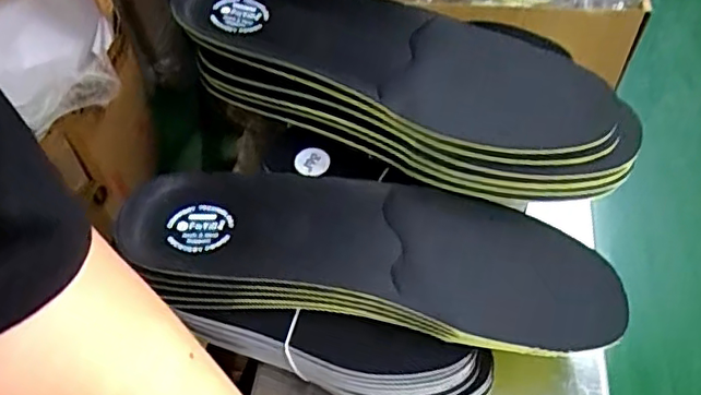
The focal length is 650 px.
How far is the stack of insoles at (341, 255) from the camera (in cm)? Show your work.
Opposite edges: (115, 223), (625, 291)
True size ≈ 31.6 cm
Apparent size = √((625 − 115)² + (291 − 223)²) = 515 px
Distance from the camera = focal length × true size ÷ apparent size = 650 × 31.6 ÷ 515 = 39.9 cm
